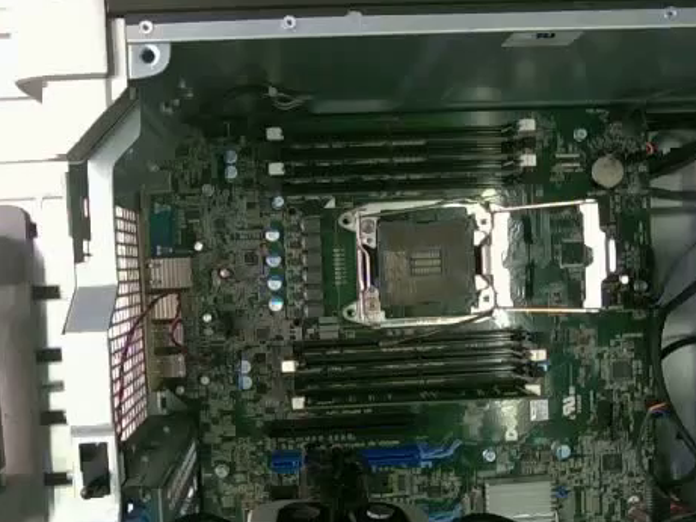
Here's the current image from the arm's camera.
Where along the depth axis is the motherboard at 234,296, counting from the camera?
Somewhere near 35.2 cm.

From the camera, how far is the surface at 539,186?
37.1 cm from the camera.

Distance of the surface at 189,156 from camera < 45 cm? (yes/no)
yes

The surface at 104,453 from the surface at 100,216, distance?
The distance is about 8.6 cm.

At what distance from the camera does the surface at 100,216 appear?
I'd say 21.6 cm.

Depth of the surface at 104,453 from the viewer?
I'd say 20.1 cm.

